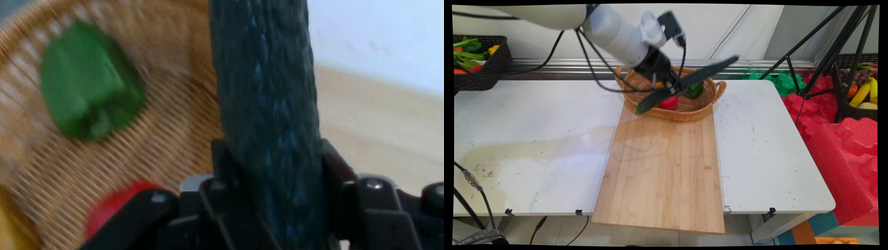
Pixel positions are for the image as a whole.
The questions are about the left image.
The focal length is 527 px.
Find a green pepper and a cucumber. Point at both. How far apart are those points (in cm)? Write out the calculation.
Green pepper: at (89, 80), depth ≈ 38.3 cm
Cucumber: at (261, 70), depth ≈ 14.4 cm
Difference across the image ≈ 8.6 cm
Depth difference = 38.3 - 14.4 = 23.9 cm
Straight-line distance = sqrt(difference across the image^2 + depth difference^2) = sqrt(8.6^2 + 23.9^2) = 25.4 cm
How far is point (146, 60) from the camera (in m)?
0.45
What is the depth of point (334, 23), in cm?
44.0
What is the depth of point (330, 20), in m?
0.44
